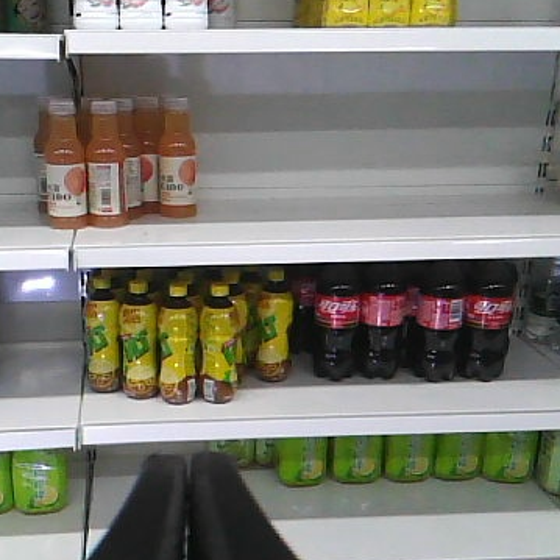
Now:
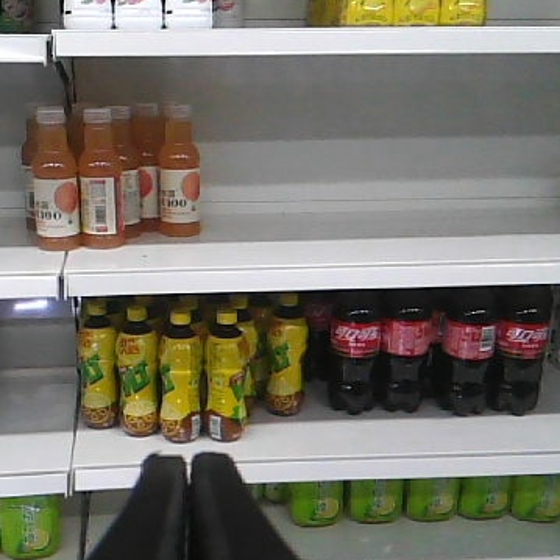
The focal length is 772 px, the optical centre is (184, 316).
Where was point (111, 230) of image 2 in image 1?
[115, 210]
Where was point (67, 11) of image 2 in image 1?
[77, 13]
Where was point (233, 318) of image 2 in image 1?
[225, 291]
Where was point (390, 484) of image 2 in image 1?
[370, 442]
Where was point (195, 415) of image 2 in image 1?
[191, 379]
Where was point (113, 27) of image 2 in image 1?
[118, 27]
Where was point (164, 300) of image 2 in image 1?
[163, 275]
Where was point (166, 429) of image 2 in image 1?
[164, 392]
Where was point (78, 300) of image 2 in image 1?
[85, 277]
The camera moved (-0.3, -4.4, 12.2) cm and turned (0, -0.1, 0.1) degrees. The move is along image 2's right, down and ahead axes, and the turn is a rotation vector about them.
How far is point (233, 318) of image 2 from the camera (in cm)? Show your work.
Same point in image 1: (225, 291)
Lens distortion: small
Corrected for the turn = (225, 291) rotated by (0, 0.1, -0.1) degrees = (226, 291)
Shift in y = 291 − 318 = -27 px
Pixels from centre = 291 − 316 = -25 px
Depth = (focal length × move down − pixels from centre × move ahead) / shift = (772 × (-4.4) − (-25) × 12.2) / (-27) = (-3396.8 − (-305)) / (-27) = -3091.8 / (-27) = 114.5 cm
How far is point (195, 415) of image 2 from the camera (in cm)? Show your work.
Same point in image 1: (191, 379)
Lens distortion: small
Corrected for the turn = (191, 379) rotated by (0, 0.1, -0.1) degrees = (192, 379)
Shift in y = 379 − 415 = -36 px
Pixels from centre = 379 − 316 = 63 px
Depth = (focal length × move down − pixels from centre × move ahead) / shift = (772 × (-4.4) − 63 × 12.2) / (-36) = (-3396.8 − 768.6) / (-36) = -4165.4 / (-36) = 115.7 cm
